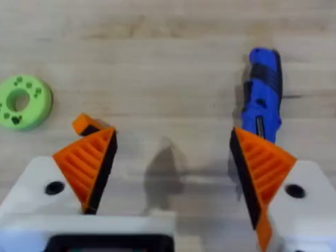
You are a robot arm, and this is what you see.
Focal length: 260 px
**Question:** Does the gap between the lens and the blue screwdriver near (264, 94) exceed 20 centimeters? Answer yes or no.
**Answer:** Yes.

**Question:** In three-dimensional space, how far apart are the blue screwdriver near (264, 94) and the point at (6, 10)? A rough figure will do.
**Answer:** 46 centimeters.

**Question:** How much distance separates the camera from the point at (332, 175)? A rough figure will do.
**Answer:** 36 centimeters.

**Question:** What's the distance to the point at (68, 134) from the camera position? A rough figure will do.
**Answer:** 40 centimeters.

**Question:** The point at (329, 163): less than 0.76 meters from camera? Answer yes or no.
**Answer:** Yes.

